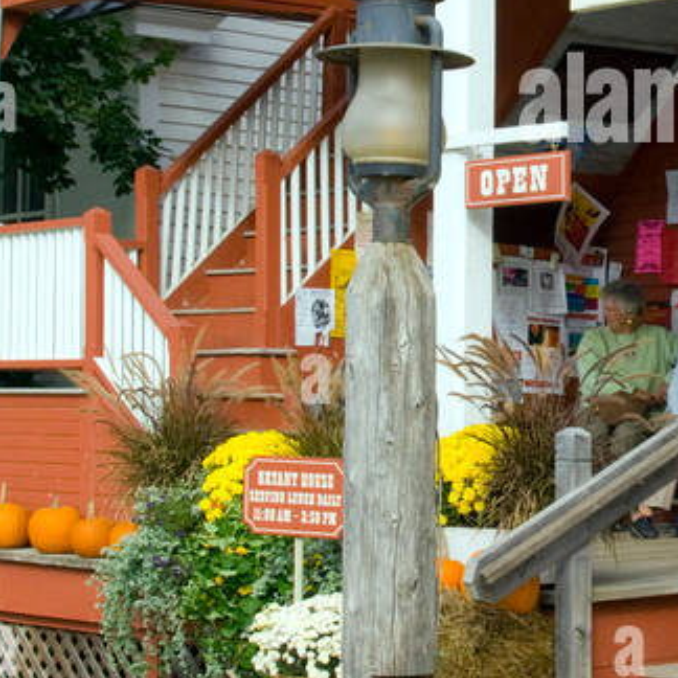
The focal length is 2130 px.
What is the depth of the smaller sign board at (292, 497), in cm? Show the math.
Edges: (241, 497), (344, 497)
Real size ≈ 31.3 cm
Size in pixels = 344 − 241 = 103 px
Depth = focal length × real size ÷ size in pixels = 2130 × 31.3 ÷ 103 = 647.3 cm
